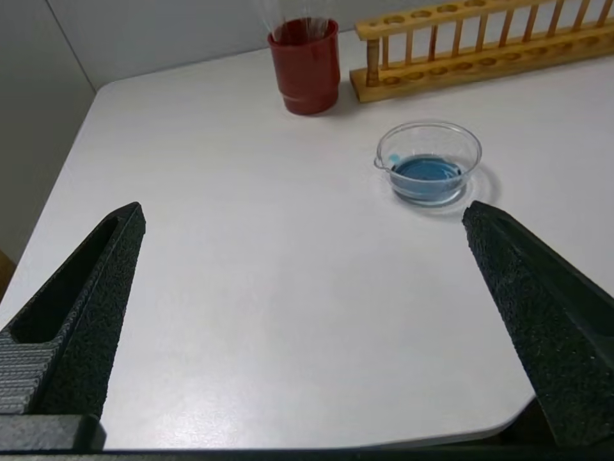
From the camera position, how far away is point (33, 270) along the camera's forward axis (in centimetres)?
39.3

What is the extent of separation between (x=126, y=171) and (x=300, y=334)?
1.040 feet

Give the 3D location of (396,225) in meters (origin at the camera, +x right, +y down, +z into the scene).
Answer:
(0.079, -0.004, 0.375)

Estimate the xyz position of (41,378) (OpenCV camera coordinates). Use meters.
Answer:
(-0.045, 0.025, 0.066)

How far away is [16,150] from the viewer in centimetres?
76.3

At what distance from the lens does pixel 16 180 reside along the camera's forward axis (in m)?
0.820

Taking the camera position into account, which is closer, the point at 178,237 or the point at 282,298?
the point at 282,298

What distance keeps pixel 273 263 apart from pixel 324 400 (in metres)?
0.126

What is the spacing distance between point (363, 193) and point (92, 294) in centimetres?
34.3

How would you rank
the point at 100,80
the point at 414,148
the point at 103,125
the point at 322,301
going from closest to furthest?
the point at 322,301 < the point at 414,148 < the point at 103,125 < the point at 100,80

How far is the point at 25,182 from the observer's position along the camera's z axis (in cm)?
82.5

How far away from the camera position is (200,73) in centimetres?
64.5

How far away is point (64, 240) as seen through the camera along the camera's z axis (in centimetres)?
41.9

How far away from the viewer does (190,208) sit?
0.426m

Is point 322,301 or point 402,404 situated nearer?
point 402,404

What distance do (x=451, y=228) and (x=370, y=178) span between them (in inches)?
3.80

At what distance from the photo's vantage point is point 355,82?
0.523 m

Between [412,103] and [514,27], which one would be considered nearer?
[412,103]

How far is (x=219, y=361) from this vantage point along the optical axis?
0.304m

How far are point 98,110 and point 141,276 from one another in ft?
1.223

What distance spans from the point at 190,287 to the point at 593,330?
12.51 inches

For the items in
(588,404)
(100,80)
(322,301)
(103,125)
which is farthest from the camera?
(100,80)

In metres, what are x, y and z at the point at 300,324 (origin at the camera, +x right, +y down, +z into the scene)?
(-0.006, 0.072, 0.318)
